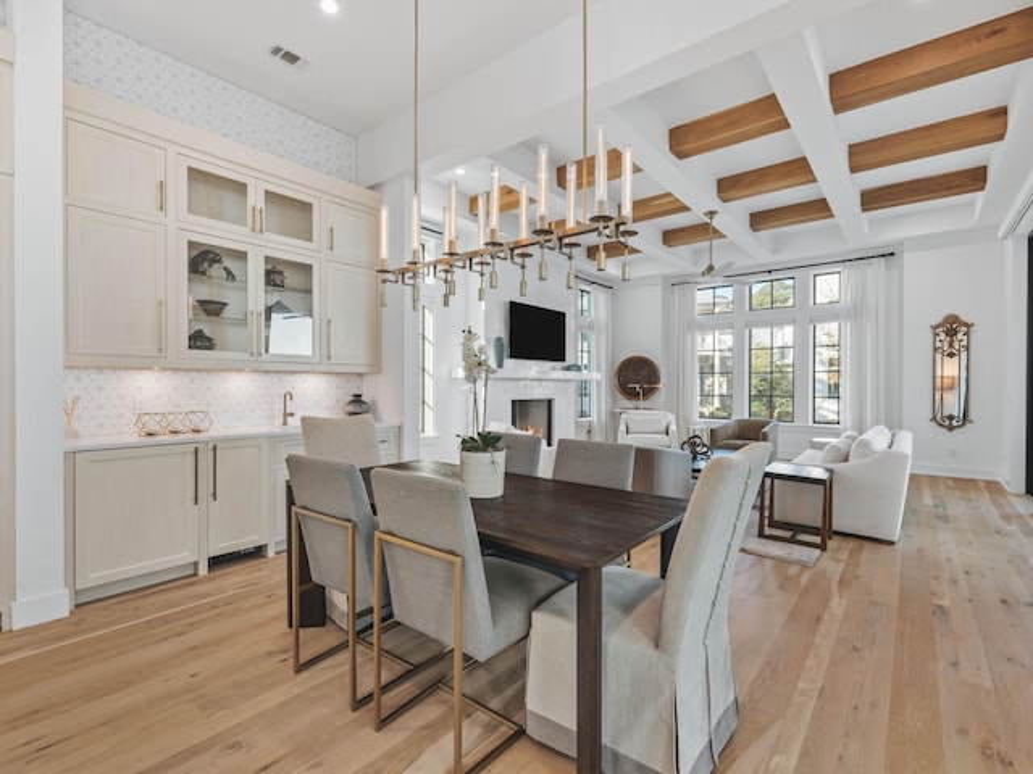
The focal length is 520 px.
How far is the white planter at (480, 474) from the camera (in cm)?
223.6
